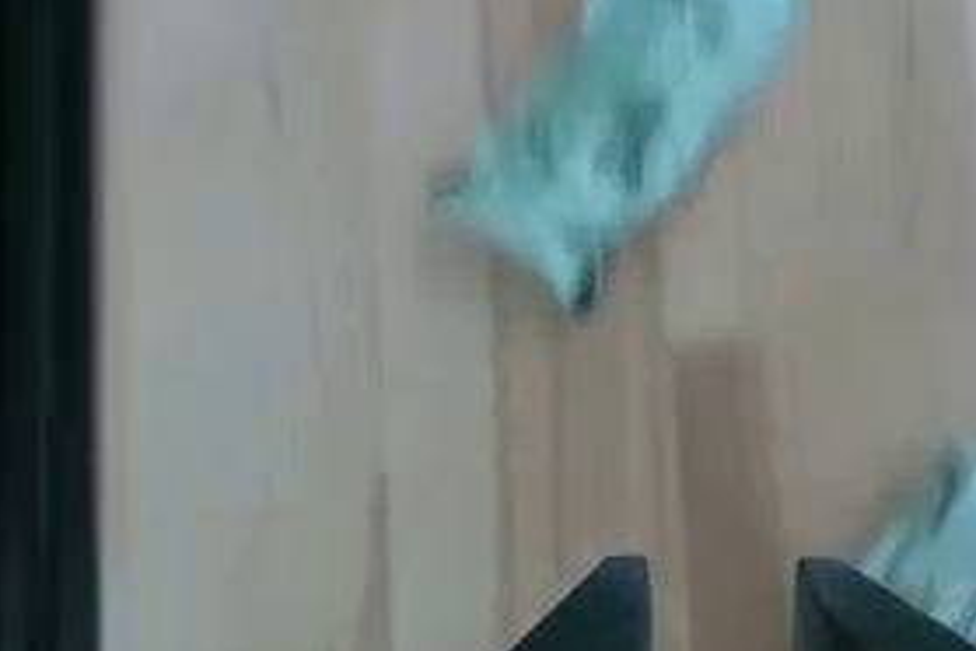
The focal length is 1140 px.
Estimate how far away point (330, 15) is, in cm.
17.8
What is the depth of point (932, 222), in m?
0.14
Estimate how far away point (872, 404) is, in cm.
14.4
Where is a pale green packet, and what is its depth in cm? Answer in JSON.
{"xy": [592, 155], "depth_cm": 15.3}
